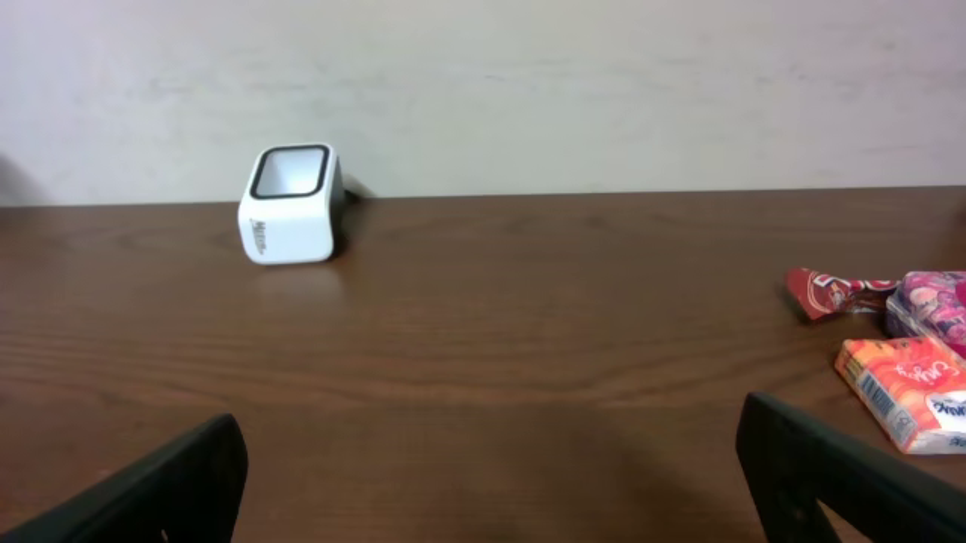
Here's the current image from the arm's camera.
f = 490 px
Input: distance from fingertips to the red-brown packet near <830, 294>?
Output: 36.8 cm.
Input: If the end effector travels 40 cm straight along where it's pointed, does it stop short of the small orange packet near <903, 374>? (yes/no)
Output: No.
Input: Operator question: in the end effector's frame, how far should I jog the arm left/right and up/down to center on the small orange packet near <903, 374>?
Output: Right 25.3 cm, down 10.7 cm.
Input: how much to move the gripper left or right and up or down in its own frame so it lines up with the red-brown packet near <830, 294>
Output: Right 25.7 cm, down 9.3 cm.
